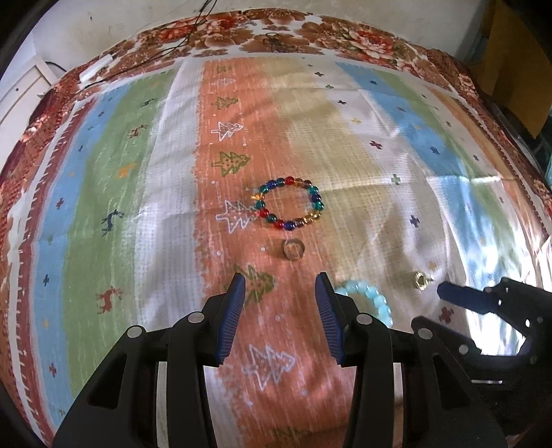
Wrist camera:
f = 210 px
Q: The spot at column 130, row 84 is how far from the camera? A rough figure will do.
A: 32 centimeters
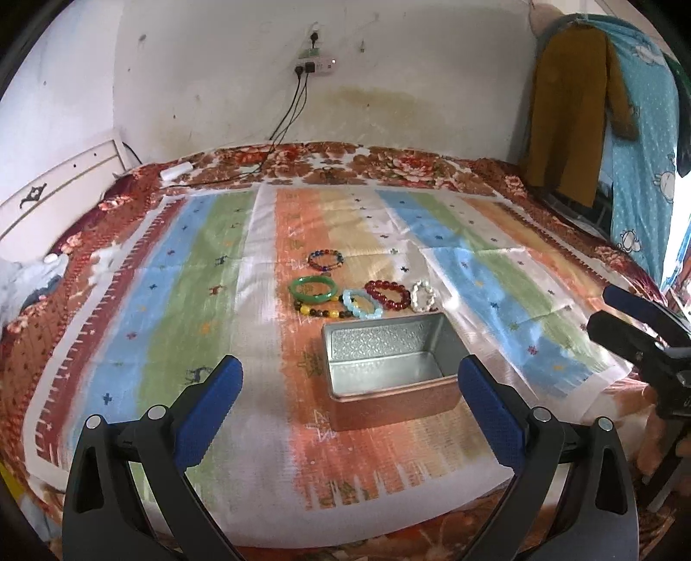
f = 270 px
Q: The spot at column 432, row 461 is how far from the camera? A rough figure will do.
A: 21 centimeters
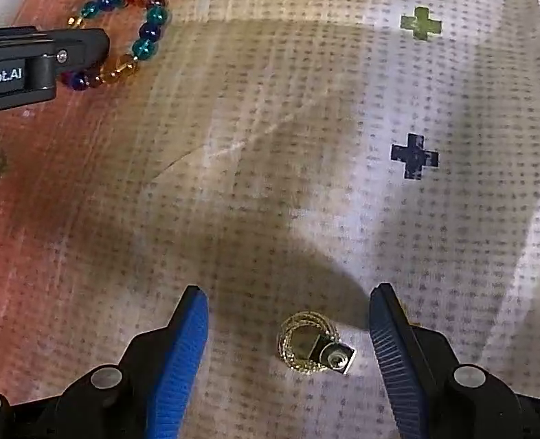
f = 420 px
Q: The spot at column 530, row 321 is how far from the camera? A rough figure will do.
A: 11 centimeters
